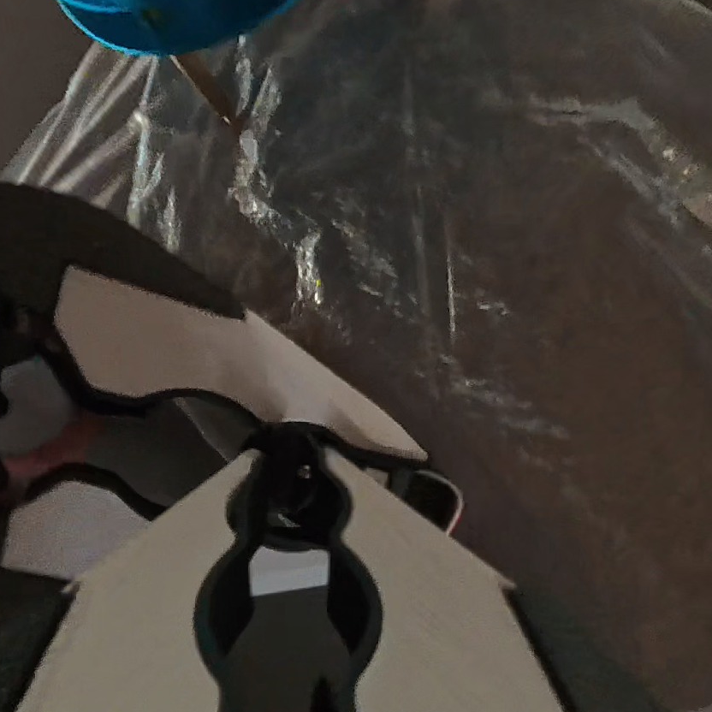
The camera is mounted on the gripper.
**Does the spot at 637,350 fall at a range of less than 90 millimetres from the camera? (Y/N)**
N

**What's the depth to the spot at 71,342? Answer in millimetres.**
about 151 millimetres

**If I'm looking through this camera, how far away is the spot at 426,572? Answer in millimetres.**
about 95 millimetres

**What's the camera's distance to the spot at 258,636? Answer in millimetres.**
about 198 millimetres

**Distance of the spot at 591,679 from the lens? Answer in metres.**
about 0.076 metres

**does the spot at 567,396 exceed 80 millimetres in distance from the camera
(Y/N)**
Y

